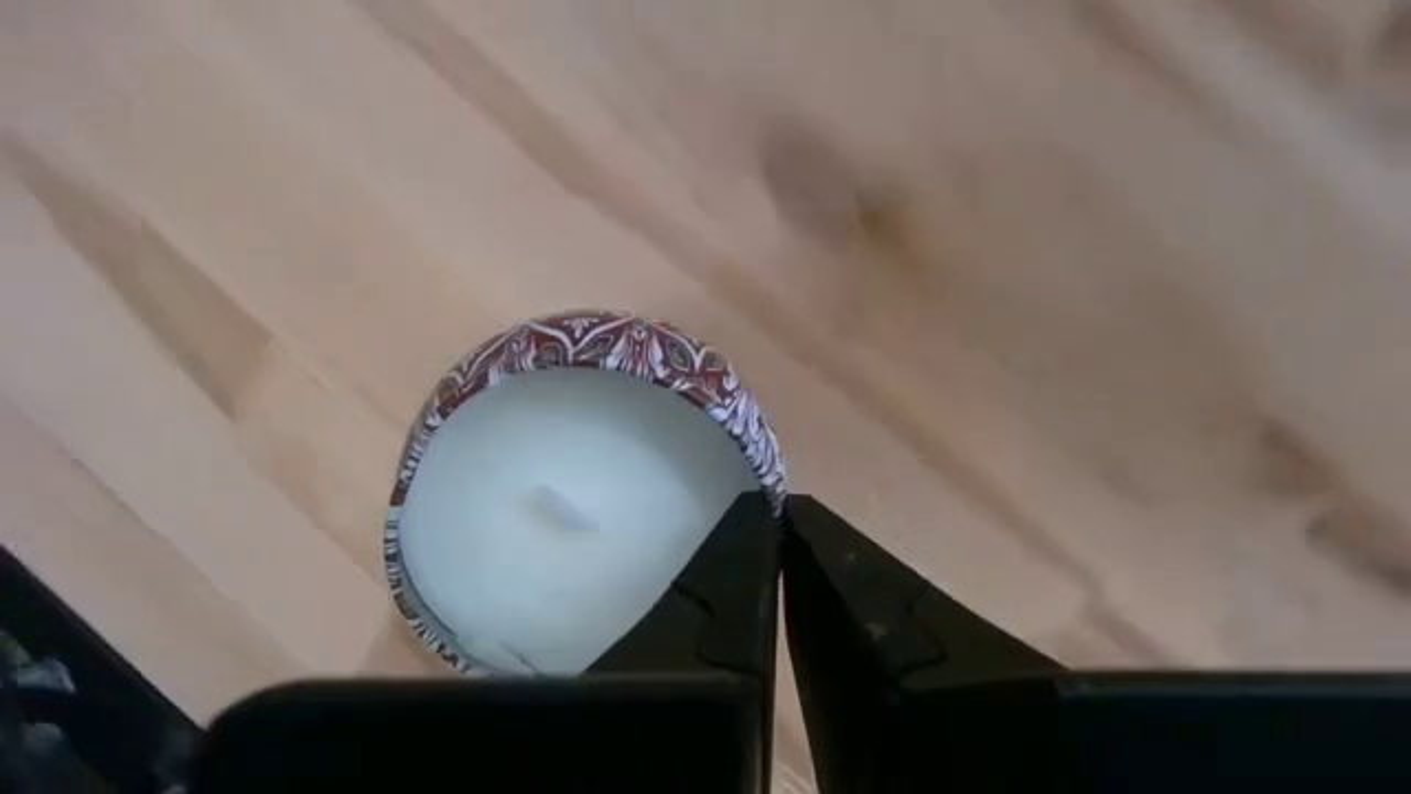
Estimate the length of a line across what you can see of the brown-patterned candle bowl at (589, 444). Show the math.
Real span ~ 6.4 cm
Edge pixels: (402, 611), (720, 356)
Apparent span = sqrt((720 - 402)**2 + (611 - 356)**2) = 408 px
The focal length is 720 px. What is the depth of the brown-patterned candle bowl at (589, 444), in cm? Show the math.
Depth = focal length * real span / apparent span = 720 * 6.4 / 408 = 11.3 cm
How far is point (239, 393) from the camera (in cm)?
20.6
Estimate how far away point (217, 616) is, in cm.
22.7
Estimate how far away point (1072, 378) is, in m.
0.145
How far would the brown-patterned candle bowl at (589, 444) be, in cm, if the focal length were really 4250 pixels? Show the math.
Depth = focal length * real span / apparent span = 4250 * 6.4 / 408 = 66.7 cm
